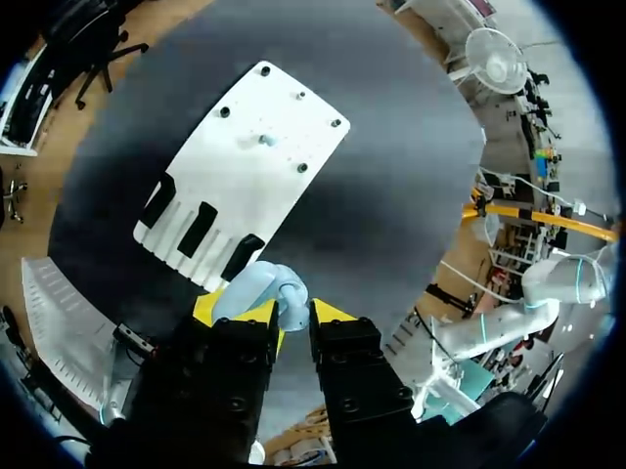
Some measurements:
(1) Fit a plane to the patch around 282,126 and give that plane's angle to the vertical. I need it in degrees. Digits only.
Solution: 90
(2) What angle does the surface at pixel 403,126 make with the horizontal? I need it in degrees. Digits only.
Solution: 0
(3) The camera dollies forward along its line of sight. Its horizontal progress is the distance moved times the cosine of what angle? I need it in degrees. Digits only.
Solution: 69
